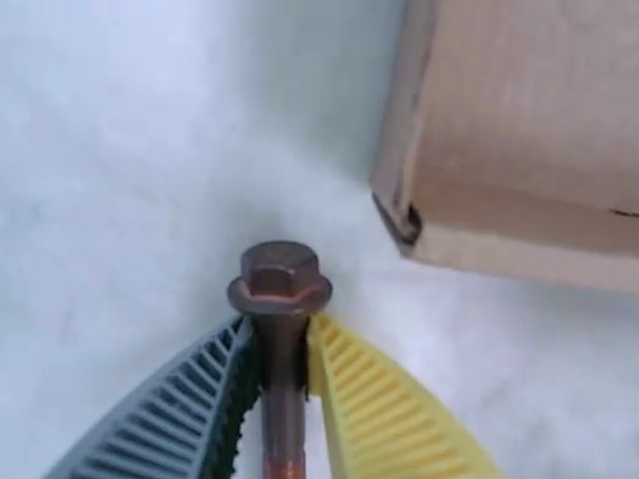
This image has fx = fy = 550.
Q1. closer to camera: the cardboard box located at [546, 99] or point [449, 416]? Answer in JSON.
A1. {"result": "point [449, 416]"}

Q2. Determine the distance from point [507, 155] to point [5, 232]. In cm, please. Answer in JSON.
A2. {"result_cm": 11.0}

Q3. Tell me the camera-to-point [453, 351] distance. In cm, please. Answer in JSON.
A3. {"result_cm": 12.8}

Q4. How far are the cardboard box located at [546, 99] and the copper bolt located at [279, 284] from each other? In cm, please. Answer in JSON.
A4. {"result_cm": 6.6}

